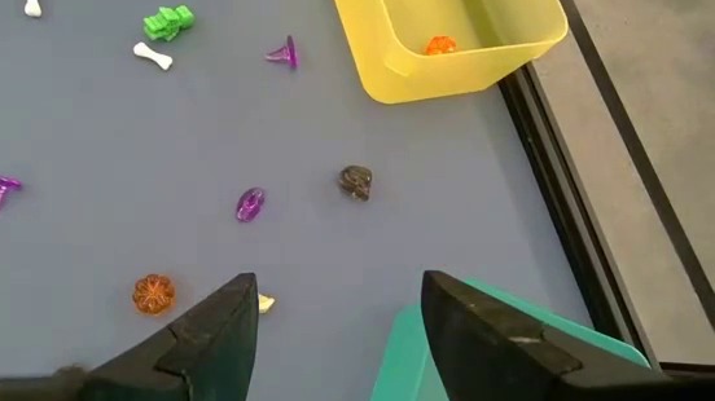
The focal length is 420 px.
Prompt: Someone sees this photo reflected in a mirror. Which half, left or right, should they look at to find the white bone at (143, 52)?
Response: right

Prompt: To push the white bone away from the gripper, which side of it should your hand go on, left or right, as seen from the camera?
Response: right

